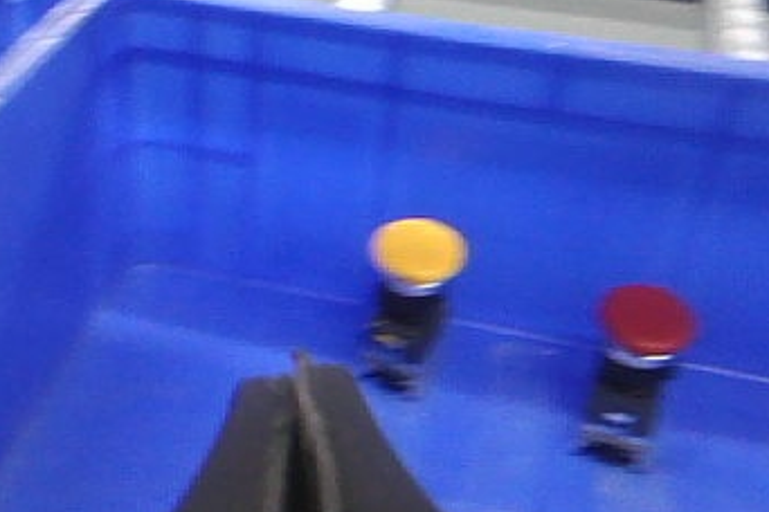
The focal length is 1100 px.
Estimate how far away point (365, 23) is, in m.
0.485
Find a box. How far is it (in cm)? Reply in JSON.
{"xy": [509, 57], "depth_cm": 47.4}
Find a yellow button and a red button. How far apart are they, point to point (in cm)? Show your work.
Yellow button: at (421, 252), depth ~ 48.5 cm
Red button: at (644, 322), depth ~ 45.4 cm
Offset across the image ~ 9.0 cm
Depth offset = 48.5 - 45.4 = 3.1 cm
Distance = sqrt(offset across the image**2 + depth offset**2) = sqrt(9.0**2 + 3.1**2) = 9.5 cm
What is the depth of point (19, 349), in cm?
47.0
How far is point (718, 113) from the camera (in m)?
0.465
